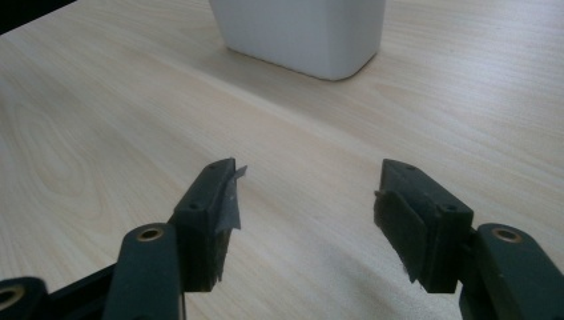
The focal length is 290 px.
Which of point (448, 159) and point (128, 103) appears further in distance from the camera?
point (128, 103)

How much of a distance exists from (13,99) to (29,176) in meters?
0.14

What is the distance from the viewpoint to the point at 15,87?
31.1 cm

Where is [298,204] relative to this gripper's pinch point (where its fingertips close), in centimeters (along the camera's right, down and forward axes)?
(0.1, 1.9, 5.1)

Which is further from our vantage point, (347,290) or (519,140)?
(519,140)

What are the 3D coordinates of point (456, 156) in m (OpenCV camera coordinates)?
(0.101, -0.002, 0.166)

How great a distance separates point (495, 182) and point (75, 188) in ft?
0.86

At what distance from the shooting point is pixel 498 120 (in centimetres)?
17.6

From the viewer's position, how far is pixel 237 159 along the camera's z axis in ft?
0.63

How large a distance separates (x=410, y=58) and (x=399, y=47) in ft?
0.06

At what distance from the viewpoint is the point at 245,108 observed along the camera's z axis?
224mm

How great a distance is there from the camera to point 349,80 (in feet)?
0.73

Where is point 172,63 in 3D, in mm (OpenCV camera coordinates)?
(-108, -95, 286)

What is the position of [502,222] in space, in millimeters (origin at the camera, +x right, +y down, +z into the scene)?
(107, 30, 139)

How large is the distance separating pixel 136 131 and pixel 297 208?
0.15 meters

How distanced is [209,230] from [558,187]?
6.80 inches

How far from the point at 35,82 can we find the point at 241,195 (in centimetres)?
30.0

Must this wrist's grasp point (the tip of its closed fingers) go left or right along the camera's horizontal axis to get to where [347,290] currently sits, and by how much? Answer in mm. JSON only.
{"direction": "right", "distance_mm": 21}

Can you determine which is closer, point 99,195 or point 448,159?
point 448,159

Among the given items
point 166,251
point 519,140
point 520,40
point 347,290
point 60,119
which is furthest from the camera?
point 60,119

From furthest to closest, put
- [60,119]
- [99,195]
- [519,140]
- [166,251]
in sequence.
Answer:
[60,119] → [99,195] → [519,140] → [166,251]

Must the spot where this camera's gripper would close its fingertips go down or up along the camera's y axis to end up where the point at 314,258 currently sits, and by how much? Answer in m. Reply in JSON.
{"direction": "down", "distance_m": 0.042}

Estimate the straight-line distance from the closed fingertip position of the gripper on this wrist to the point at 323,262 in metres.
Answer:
0.05

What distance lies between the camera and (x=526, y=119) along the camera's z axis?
0.17 meters

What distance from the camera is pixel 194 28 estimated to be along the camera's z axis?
1.063ft

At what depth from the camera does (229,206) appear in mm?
91

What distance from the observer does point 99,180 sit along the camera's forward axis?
0.20 metres
